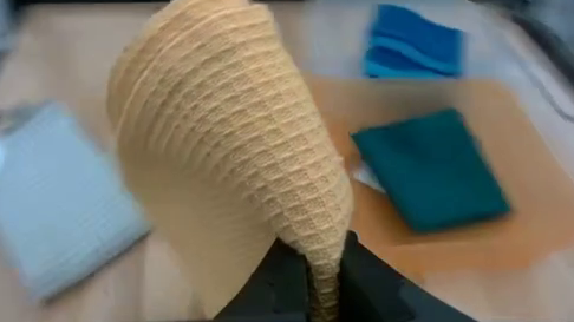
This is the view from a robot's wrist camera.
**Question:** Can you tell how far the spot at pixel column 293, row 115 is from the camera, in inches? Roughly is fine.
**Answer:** 4 inches

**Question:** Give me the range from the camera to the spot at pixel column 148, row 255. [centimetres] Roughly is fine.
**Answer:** 32 centimetres

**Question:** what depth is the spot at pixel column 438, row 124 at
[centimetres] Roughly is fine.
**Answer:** 39 centimetres

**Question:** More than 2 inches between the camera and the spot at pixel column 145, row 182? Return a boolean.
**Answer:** true

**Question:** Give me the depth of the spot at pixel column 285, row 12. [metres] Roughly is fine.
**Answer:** 0.58 metres

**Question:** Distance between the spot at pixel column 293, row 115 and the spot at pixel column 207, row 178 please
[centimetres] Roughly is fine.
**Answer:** 3 centimetres

